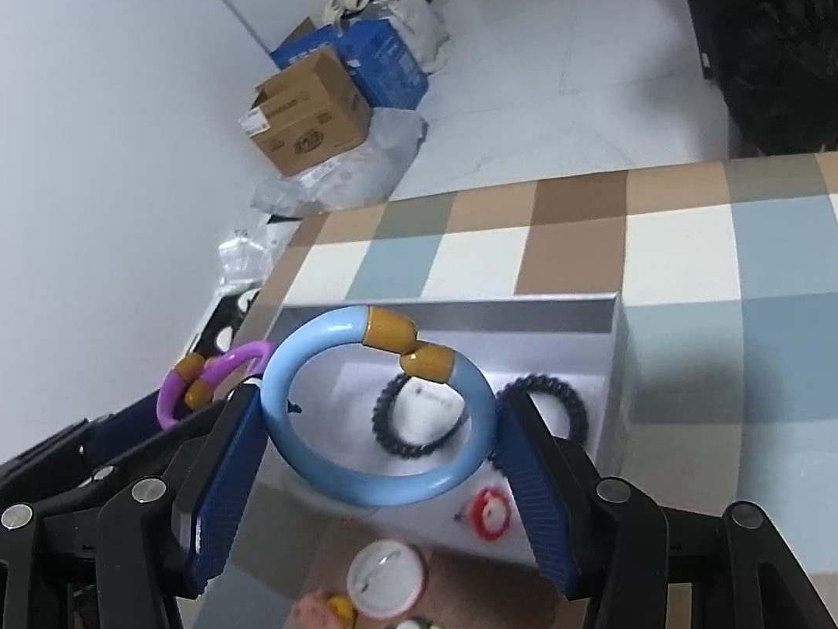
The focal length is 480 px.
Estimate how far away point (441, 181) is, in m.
1.118
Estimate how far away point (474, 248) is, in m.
0.307
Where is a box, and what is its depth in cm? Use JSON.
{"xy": [308, 113], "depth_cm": 111.5}
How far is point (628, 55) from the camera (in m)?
1.047
